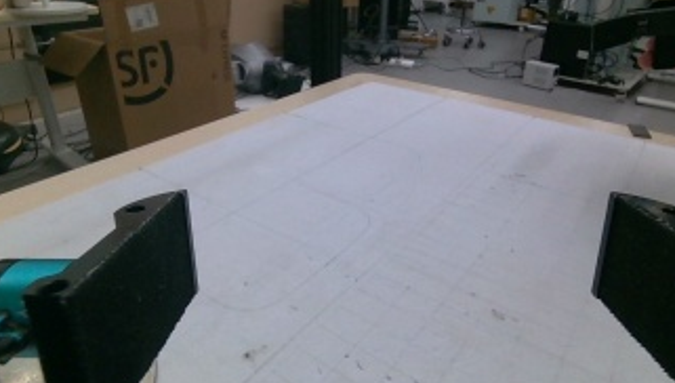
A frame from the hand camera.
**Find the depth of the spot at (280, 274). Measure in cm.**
~30.1 cm

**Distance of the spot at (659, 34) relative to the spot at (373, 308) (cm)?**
~32.4 cm

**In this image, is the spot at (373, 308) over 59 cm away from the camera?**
no

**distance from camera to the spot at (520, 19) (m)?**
~5.029 m

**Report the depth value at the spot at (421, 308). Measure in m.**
~0.275 m

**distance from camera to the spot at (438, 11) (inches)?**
~202.9 in

